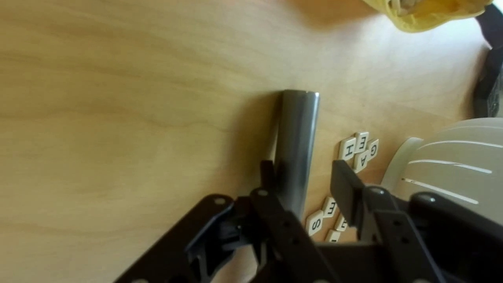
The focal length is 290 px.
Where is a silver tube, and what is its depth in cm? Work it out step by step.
Position in the image: (301, 101)
Edges: (276, 152), (311, 156)
Size in pixels = sqrt((311 - 276)**2 + (156 - 152)**2) = 35 px
Physical size ~ 2.0 cm
Distance = focal length * physical size / size in pixels = 290 * 2.0 / 35 = 16.6 cm
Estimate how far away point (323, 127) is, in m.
0.21
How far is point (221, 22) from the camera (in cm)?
12.9
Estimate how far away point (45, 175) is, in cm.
10.0
